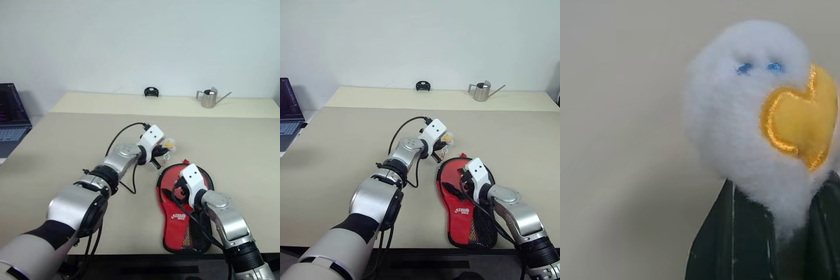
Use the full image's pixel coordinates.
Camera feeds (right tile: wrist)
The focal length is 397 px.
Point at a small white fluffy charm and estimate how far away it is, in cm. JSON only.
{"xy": [765, 117], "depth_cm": 7.6}
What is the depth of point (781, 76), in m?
0.08
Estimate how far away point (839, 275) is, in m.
0.06
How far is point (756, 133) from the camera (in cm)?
7.5
